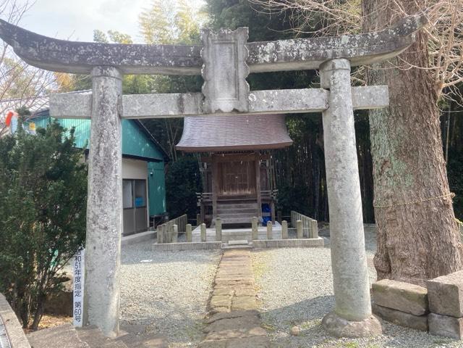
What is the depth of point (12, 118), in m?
6.40
